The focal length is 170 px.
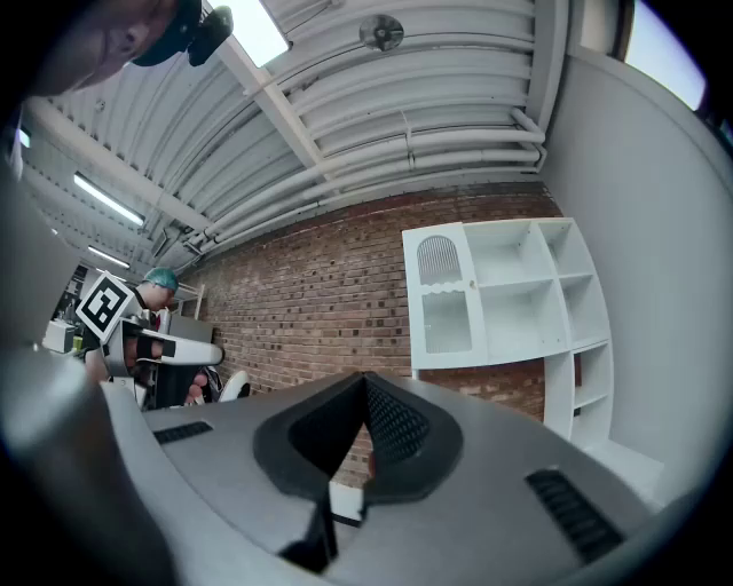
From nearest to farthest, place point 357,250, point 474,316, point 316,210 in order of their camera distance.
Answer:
point 474,316 → point 357,250 → point 316,210

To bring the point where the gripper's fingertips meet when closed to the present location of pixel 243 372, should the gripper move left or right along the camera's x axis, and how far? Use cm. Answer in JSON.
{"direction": "left", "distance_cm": 85.1}

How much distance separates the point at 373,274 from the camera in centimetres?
117.0

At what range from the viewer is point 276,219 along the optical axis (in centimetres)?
149.5

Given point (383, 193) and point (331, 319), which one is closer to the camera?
point (331, 319)

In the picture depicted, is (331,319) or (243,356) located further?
(243,356)

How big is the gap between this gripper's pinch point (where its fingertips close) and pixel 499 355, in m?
0.710

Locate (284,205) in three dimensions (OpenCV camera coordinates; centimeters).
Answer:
(-73.8, -75.2, 136.0)

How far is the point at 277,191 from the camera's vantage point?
1.206 m

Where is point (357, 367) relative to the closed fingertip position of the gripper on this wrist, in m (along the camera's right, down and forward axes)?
(-0.054, 0.428, 0.903)

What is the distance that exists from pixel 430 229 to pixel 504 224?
38.8cm

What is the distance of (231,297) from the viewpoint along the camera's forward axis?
163.3 centimetres

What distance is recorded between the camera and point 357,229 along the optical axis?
4.401 feet

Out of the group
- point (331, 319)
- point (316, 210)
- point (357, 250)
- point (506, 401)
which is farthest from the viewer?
point (316, 210)

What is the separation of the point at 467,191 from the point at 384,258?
867 mm

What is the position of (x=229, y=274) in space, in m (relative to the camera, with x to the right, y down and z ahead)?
(-1.697, -0.195, 1.790)

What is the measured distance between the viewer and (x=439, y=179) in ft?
3.904

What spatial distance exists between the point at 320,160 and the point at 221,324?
194.7 cm

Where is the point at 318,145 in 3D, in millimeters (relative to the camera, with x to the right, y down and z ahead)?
(-419, -1236, 1199)

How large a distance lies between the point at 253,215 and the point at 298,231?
0.506 meters

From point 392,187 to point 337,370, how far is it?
1384mm

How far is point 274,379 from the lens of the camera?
1.161m

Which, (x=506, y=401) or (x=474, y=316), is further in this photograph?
(x=506, y=401)

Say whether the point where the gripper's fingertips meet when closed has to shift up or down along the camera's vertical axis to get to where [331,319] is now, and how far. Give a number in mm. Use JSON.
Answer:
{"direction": "down", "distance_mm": 153}

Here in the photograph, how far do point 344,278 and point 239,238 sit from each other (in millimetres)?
1700

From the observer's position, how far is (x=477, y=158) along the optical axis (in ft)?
2.911

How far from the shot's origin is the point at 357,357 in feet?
3.379
